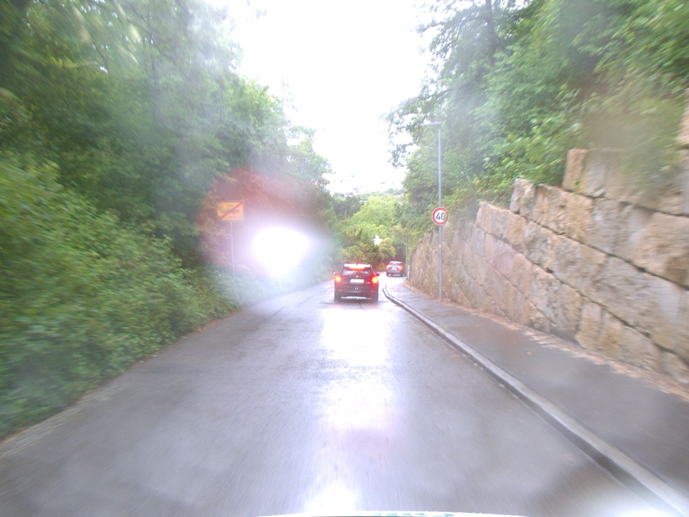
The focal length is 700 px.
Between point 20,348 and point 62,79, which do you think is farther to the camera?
point 62,79

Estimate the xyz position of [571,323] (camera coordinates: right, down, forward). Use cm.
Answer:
(362, 99, 1099)

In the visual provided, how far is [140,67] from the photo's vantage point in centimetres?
585

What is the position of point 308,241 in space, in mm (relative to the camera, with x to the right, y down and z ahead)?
(-2441, -1138, 47107)

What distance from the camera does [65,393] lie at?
23.9 feet

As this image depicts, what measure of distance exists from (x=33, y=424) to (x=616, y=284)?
729cm

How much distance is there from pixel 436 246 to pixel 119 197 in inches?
641

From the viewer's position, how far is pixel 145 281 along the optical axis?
11436 mm

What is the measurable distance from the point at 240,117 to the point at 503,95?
804 centimetres

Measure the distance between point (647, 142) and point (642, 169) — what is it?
13.5 inches

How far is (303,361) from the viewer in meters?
10.4

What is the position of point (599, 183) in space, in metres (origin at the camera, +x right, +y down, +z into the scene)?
(3.80, -1.07, 10.23)

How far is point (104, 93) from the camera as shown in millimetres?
18911

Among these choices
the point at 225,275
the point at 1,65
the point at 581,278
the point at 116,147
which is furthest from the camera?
the point at 225,275

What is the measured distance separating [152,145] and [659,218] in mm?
13593

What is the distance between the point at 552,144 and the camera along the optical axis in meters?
13.9

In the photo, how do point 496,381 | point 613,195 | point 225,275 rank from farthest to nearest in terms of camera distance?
point 225,275 → point 613,195 → point 496,381

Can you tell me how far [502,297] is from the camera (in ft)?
53.3

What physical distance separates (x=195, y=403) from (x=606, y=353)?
5535 mm

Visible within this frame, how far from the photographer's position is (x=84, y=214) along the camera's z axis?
13.6 m

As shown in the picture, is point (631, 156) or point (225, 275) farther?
point (225, 275)

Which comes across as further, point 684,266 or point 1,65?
point 1,65

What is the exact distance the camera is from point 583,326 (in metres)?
10.7
